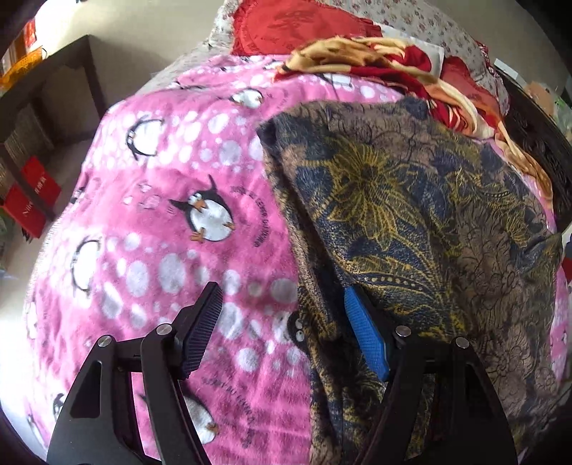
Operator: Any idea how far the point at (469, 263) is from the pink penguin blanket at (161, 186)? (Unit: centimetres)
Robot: 27.0 centimeters
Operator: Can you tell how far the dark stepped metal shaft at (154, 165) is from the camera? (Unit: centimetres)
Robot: I can't see the dark stepped metal shaft here.
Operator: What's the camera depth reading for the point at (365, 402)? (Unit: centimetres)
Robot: 10.3 centimeters
